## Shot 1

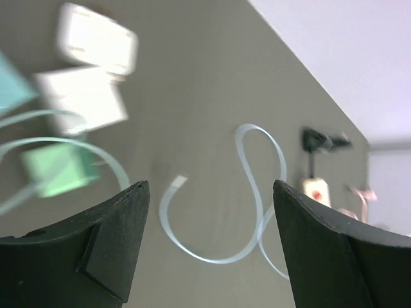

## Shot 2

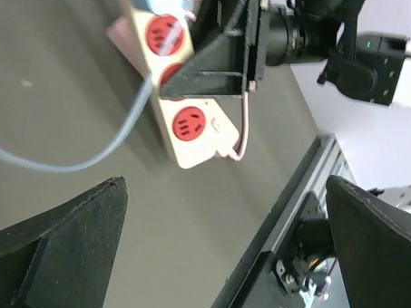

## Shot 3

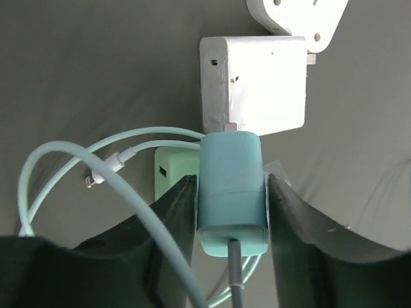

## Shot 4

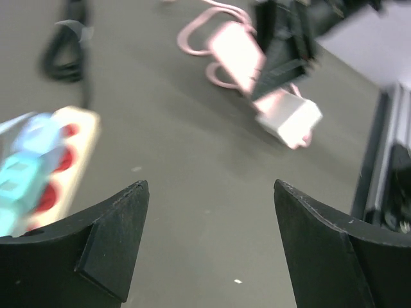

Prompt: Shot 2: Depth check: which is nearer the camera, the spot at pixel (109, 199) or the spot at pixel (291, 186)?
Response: The spot at pixel (109, 199)

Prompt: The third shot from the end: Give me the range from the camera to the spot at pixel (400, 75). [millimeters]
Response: 341 mm

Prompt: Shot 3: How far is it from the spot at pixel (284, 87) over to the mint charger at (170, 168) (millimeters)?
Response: 76 mm

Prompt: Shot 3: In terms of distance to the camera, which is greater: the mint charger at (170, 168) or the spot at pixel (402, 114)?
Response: The spot at pixel (402, 114)

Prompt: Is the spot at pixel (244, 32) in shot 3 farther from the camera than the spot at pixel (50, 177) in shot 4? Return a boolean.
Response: False

